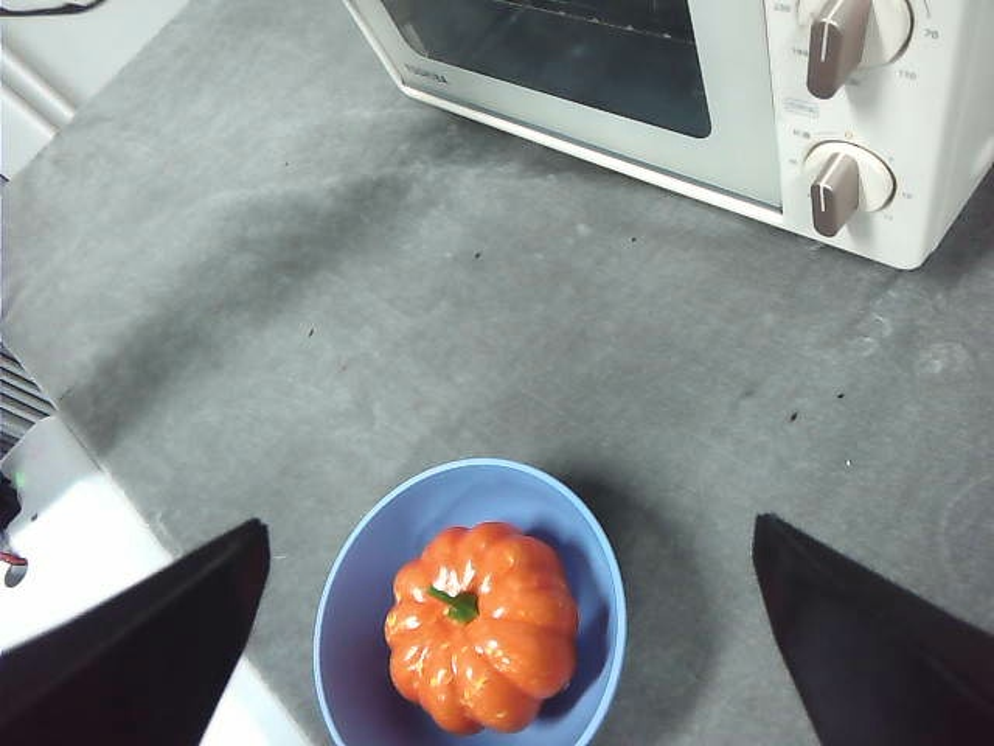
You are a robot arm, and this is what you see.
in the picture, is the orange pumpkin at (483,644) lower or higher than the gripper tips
The orange pumpkin at (483,644) is lower in the picture.
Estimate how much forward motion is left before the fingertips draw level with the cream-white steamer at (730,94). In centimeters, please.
Looking down the gripper's axis, the fingertips are behind the cream-white steamer at (730,94) by 20.5 centimeters.
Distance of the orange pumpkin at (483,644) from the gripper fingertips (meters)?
From the fingertips, the distance to the orange pumpkin at (483,644) comes to 0.164 meters.
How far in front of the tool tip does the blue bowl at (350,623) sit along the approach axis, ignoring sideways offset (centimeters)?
Depth-wise, along the approach, the blue bowl at (350,623) lies in front of the fingers by 14.4 centimeters.
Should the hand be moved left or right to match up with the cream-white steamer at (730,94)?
To grasp the cream-white steamer at (730,94), the jaws have to slide right.
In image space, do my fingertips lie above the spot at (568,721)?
Yes.
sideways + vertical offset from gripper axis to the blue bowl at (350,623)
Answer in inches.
To line the gripper up with the blue bowl at (350,623) in its own frame, it should move 2.8 inches left and 5.7 inches down.
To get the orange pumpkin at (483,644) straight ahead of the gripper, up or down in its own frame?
For pointing at the orange pumpkin at (483,644), the required vertical shift in the tool frame is down.
